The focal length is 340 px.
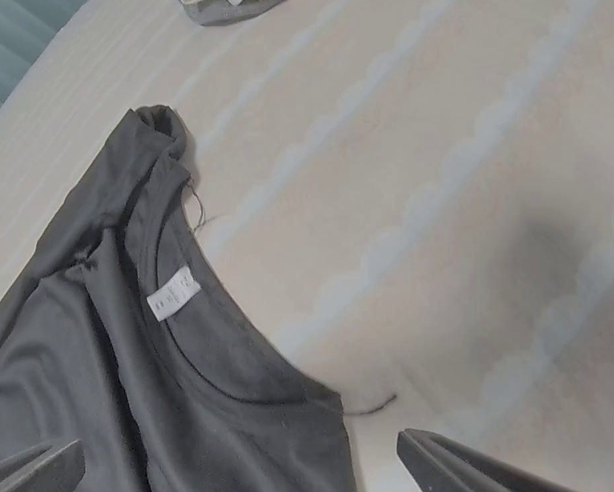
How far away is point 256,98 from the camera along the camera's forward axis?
233mm

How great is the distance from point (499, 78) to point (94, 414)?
30.0 centimetres

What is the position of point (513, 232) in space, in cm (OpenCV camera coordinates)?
(8.8, -0.6, 14.0)

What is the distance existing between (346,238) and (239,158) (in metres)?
0.094

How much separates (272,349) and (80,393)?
14.1 centimetres

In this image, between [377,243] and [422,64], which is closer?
[377,243]

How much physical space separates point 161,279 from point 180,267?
15 millimetres

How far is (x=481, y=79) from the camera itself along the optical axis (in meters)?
0.171

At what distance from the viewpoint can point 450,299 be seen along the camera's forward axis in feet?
0.460

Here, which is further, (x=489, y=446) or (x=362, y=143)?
(x=362, y=143)

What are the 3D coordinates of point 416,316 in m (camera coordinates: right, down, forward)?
(0.046, 0.029, 0.142)

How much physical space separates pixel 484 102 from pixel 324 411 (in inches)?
6.50

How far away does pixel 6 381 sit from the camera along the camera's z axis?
0.740 ft

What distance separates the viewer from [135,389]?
0.155 metres

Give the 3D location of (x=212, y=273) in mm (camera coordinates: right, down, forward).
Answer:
(-53, 16, 188)

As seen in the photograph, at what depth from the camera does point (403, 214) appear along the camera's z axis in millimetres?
162

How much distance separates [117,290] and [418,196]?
0.575 ft

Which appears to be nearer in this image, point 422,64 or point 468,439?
point 468,439

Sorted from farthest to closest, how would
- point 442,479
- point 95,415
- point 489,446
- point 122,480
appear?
point 95,415
point 122,480
point 489,446
point 442,479

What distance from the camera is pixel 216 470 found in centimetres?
13.5

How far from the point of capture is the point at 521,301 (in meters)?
0.129

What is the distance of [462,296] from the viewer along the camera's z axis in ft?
0.455

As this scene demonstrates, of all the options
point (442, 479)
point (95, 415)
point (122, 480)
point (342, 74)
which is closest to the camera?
point (442, 479)
